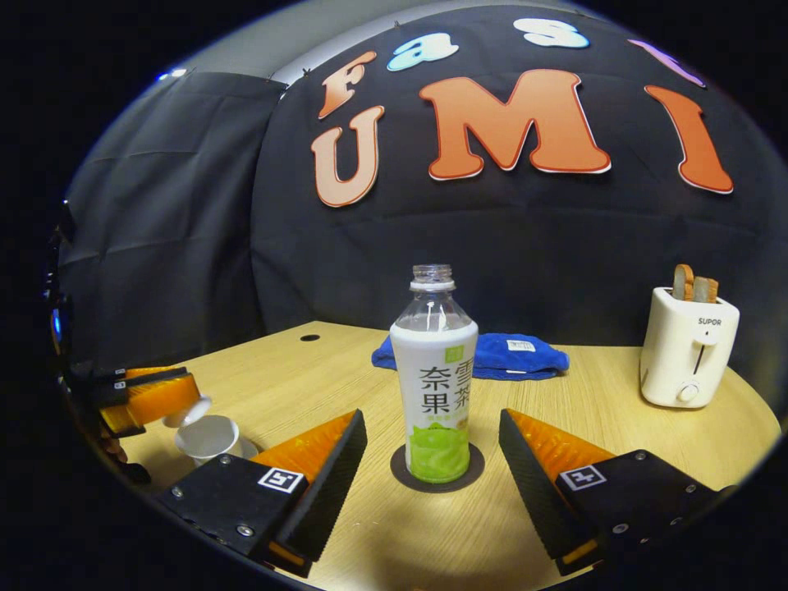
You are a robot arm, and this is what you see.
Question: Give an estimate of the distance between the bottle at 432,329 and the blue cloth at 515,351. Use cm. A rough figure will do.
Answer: Around 29 cm

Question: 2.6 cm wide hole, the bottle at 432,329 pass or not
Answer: No

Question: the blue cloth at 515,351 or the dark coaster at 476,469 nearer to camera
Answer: The dark coaster

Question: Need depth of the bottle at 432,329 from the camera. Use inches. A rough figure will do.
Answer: Around 5 in

